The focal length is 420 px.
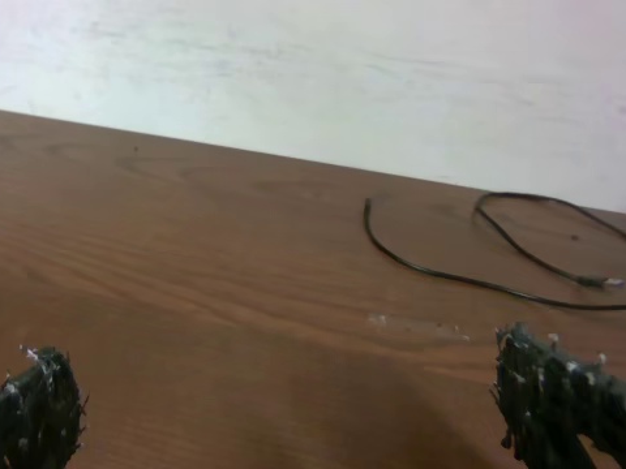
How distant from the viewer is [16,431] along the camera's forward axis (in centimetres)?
7.2

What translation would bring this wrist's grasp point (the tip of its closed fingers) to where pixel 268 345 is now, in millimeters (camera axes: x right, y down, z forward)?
(-26, 51, 227)

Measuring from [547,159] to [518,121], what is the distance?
0.066m

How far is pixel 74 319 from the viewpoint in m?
0.314

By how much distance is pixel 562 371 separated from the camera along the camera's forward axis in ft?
0.251

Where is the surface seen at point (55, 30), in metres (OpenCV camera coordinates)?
(-0.376, -0.299, 0.580)

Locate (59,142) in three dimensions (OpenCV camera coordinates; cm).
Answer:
(-36.4, -13.2, 57.3)

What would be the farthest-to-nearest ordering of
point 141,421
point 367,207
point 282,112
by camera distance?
point 282,112 → point 367,207 → point 141,421

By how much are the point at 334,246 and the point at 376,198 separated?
0.131 m

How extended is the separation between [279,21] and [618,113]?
0.428m

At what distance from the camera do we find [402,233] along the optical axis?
0.484 m

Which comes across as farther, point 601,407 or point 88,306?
point 88,306

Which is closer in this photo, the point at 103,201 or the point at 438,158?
the point at 103,201

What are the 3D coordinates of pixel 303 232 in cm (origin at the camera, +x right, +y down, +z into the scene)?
(-1.2, -0.2, 46.1)

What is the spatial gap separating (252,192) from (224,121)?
0.155 metres

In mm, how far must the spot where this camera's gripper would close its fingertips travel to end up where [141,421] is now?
205

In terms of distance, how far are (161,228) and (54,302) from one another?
13.3cm

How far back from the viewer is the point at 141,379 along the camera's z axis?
279mm

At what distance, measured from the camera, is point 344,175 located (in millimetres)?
592

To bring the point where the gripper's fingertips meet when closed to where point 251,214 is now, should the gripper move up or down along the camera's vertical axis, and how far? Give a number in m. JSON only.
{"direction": "up", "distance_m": 0.057}

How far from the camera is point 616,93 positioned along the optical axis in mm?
529

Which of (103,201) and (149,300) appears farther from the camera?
(103,201)

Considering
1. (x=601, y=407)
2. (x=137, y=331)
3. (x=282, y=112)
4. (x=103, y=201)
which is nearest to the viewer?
(x=601, y=407)

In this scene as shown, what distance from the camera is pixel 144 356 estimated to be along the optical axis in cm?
29.6

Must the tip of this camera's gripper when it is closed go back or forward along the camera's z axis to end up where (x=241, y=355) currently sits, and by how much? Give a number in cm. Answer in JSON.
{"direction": "forward", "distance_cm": 21.6}

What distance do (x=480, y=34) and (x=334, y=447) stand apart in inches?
19.05

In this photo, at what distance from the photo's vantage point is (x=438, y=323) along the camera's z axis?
368 millimetres
